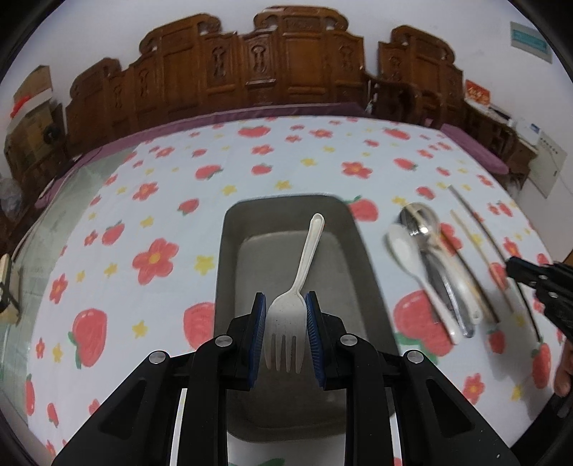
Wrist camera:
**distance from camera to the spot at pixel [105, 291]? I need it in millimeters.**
roughly 209 mm

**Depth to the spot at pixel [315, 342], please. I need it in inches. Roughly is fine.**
roughly 3 in

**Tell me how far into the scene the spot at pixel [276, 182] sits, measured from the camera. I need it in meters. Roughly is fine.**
roughly 0.33 m

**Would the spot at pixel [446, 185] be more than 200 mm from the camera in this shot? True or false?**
true

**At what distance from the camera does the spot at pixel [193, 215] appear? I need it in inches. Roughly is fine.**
roughly 11 in

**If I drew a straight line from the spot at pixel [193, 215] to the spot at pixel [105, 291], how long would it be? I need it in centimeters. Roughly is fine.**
roughly 17 cm

